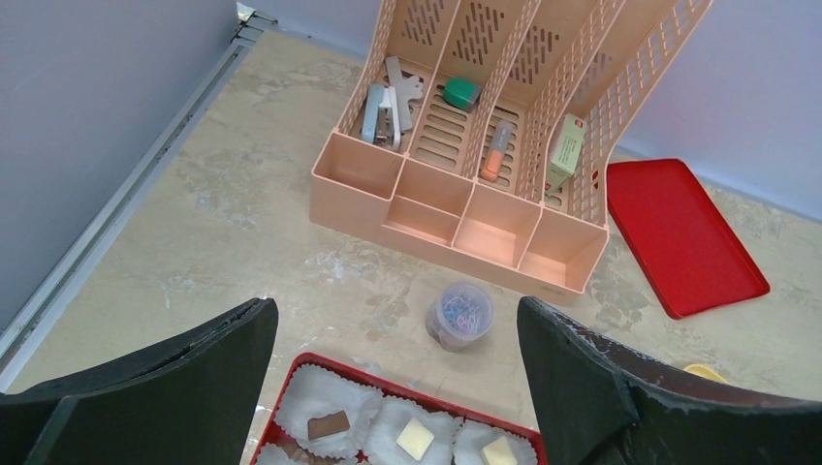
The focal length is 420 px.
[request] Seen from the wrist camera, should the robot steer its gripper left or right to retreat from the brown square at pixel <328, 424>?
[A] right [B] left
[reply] [A] right
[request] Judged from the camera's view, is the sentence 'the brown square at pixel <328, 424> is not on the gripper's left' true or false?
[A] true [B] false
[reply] [B] false
